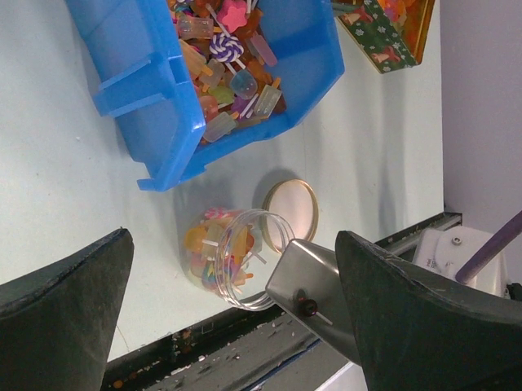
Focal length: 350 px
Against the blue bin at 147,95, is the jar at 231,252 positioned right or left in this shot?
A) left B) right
B) right

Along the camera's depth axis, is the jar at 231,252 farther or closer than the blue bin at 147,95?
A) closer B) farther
B) farther

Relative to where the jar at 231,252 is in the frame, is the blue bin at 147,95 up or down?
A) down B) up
B) up

